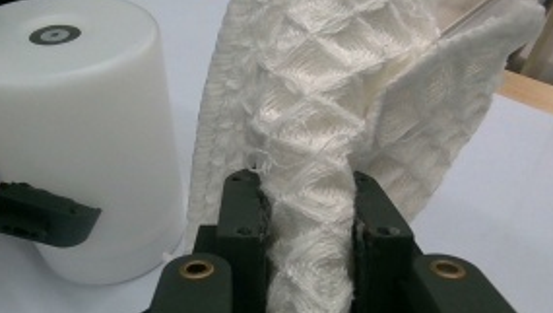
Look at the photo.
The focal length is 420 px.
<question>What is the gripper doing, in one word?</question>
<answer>Grasping</answer>
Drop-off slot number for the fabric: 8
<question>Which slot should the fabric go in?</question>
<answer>The fabric should go in slot 8.</answer>
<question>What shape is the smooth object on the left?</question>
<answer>It is a cylinder with a rounded top edge.</answer>
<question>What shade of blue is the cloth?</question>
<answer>It's white, not blue.</answer>
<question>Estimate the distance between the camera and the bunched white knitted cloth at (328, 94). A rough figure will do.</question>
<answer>about 9 cm</answer>
